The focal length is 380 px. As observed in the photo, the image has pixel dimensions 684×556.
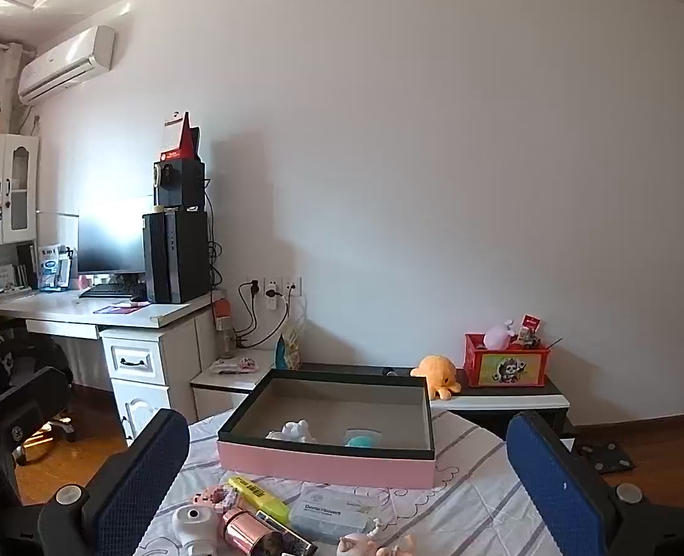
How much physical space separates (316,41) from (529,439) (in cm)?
189.3

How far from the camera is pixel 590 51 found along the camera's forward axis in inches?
53.78

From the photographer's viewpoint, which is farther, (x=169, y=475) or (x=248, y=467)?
(x=248, y=467)

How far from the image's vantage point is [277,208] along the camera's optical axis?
1666 mm

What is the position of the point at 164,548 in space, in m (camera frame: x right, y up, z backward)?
(-0.189, -0.278, -0.291)

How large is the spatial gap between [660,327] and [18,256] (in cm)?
388.3

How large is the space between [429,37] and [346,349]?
151.4cm

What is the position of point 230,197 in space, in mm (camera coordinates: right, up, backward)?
(-513, 375, -1689)

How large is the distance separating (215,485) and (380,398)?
333 mm

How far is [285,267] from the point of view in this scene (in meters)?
1.69

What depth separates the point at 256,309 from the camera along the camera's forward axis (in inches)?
67.07

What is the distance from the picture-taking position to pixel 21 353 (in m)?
1.38

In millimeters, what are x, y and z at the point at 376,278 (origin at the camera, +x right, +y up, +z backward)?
(149, -4, -1640)

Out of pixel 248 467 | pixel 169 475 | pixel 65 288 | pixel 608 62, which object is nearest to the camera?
pixel 169 475

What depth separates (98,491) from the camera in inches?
2.41

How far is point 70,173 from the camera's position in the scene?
5.984ft

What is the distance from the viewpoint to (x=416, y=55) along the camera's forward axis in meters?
1.51

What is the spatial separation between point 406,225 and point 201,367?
105.1 centimetres

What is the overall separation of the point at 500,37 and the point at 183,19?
65.17 inches

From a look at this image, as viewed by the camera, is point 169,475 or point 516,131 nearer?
point 169,475

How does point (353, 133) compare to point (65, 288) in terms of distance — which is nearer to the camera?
point (353, 133)

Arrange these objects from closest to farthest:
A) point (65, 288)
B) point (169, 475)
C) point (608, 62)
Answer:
1. point (169, 475)
2. point (608, 62)
3. point (65, 288)

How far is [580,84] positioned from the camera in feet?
4.61
